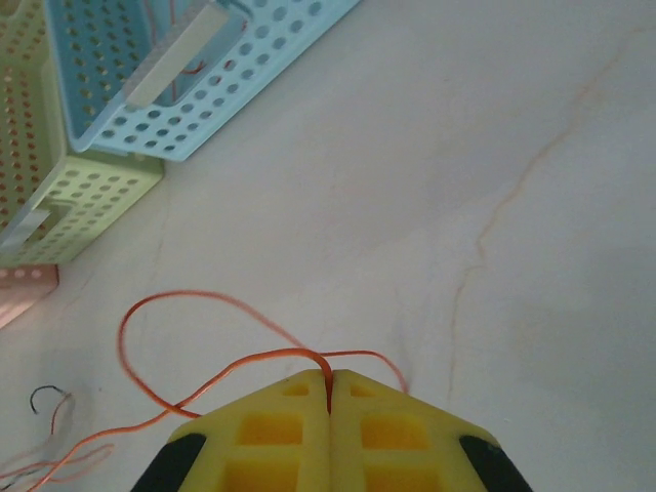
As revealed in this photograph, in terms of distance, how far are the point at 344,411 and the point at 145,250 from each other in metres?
0.33

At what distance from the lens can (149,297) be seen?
347mm

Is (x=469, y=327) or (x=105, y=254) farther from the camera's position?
(x=105, y=254)

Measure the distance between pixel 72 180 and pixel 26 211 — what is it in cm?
4.7

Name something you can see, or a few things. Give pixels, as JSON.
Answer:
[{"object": "orange wire", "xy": [186, 295]}]

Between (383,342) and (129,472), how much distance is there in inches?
11.08

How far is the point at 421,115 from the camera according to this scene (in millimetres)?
213

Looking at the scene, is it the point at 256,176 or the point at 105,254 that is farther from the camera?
the point at 105,254

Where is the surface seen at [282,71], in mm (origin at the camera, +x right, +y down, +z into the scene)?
(-30, -118, 272)

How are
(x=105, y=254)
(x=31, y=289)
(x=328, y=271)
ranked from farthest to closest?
1. (x=31, y=289)
2. (x=105, y=254)
3. (x=328, y=271)

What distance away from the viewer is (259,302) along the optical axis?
272mm

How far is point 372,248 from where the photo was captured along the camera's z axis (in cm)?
22.5

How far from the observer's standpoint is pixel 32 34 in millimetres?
463

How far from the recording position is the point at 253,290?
27.5 cm

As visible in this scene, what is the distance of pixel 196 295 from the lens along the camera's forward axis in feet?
1.02

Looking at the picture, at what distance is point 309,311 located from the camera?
24.8 centimetres

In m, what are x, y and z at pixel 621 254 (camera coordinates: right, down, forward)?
(0.119, 0.003, 0.160)

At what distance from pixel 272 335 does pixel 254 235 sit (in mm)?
69
